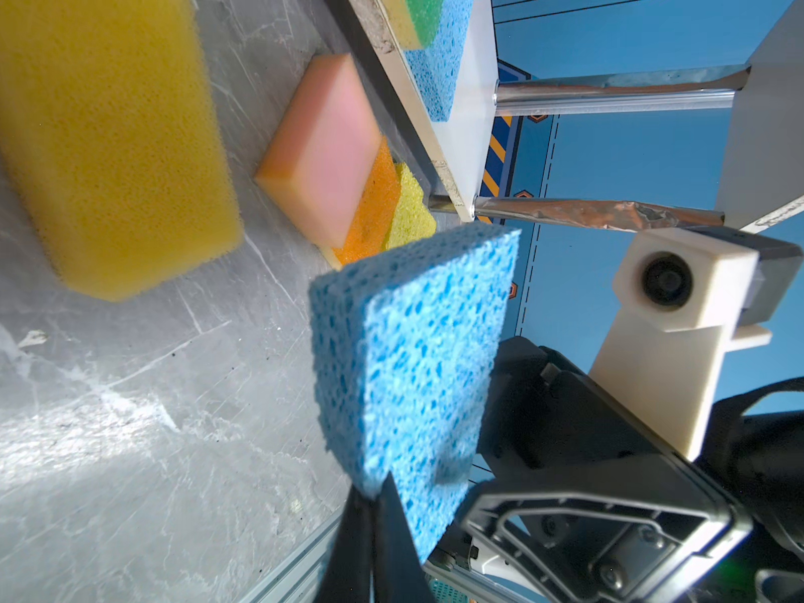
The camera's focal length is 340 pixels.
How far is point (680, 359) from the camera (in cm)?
13.5
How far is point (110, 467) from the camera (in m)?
0.160
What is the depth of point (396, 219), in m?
0.367
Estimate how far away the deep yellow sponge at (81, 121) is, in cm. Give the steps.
Physical size ≈ 7.7 cm
Edge pixels: (4, 160), (203, 61)
Apparent size = √((203 − 4)² + (160 − 61)²) = 222 px
Distance = focal length × physical size ÷ apparent size = 340 × 7.7 ÷ 222 = 11.8 cm
